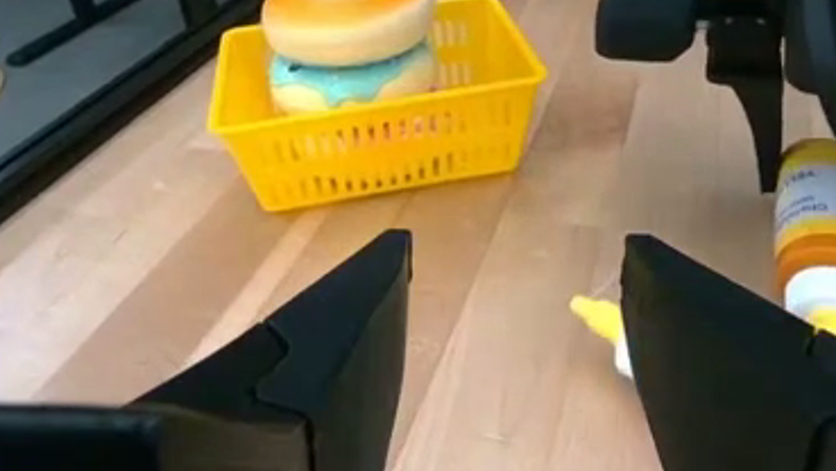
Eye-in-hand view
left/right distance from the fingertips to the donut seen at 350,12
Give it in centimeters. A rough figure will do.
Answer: 5 cm left.
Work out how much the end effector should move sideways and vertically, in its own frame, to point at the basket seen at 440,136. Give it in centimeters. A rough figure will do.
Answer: 1 cm left / 6 cm down.
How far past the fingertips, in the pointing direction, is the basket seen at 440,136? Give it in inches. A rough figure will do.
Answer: Roughly 9 in.
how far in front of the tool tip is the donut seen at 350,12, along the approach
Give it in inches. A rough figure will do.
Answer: Roughly 9 in.
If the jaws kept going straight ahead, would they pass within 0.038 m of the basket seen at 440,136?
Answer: No.
